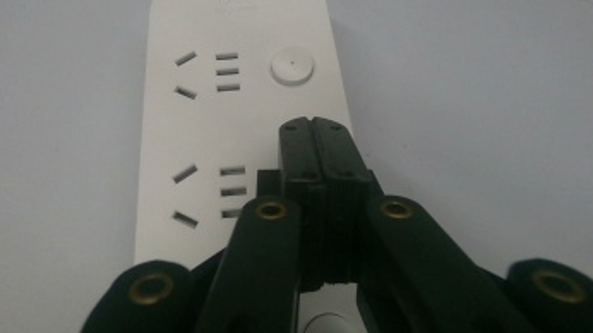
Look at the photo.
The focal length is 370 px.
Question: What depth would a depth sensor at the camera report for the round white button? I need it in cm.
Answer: about 12.7cm

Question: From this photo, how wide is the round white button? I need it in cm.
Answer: about 1.4cm

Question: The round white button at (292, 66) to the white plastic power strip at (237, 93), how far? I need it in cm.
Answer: about 2.1cm

